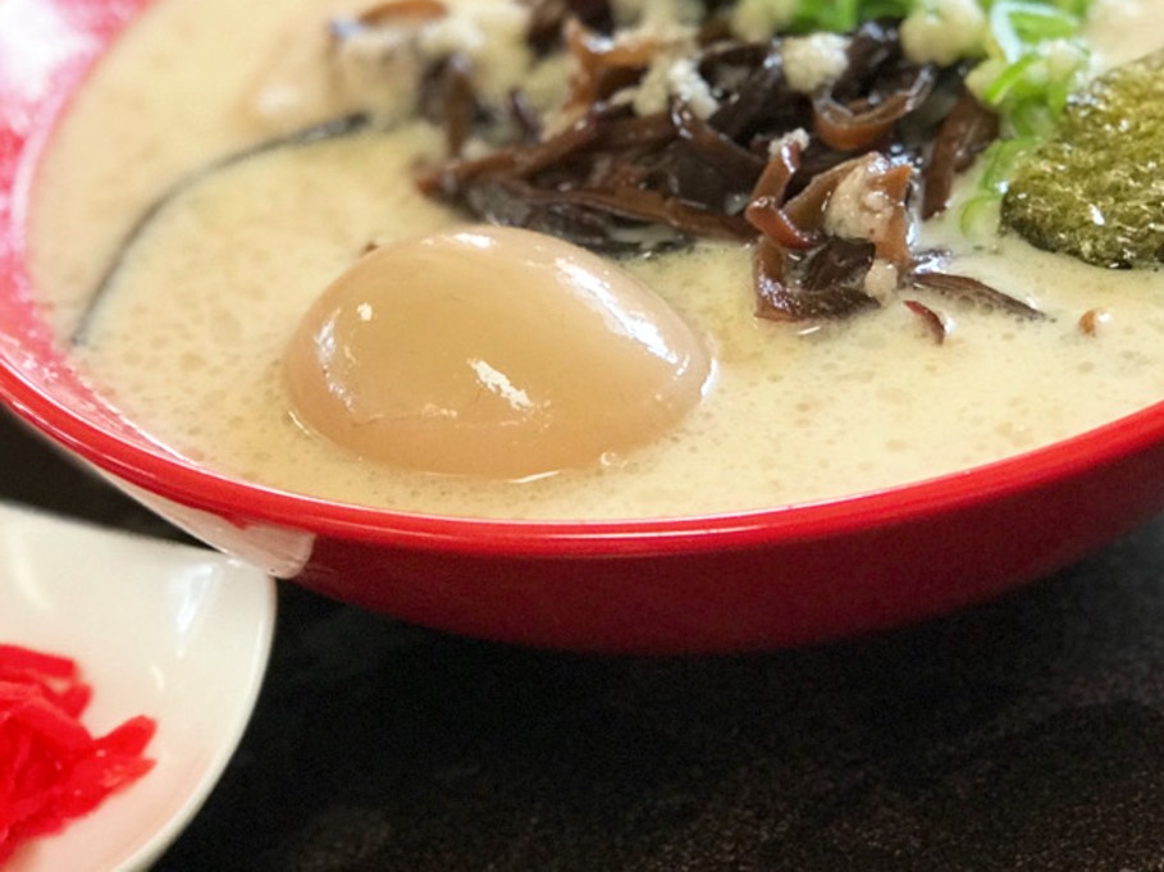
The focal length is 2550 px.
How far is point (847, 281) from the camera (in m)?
0.331
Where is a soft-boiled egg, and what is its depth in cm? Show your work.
Position in the image: (492, 356)
Edges: (287, 356), (712, 360)
Size in pixels = sqrt((712 - 287)^2 + (360 - 356)^2) = 425 px
Physical size ≈ 5.3 cm
Depth = focal length * physical size / size in pixels = 2550 * 5.3 / 425 = 31.8 cm
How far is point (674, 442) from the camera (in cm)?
31.4
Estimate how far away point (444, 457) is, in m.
0.312
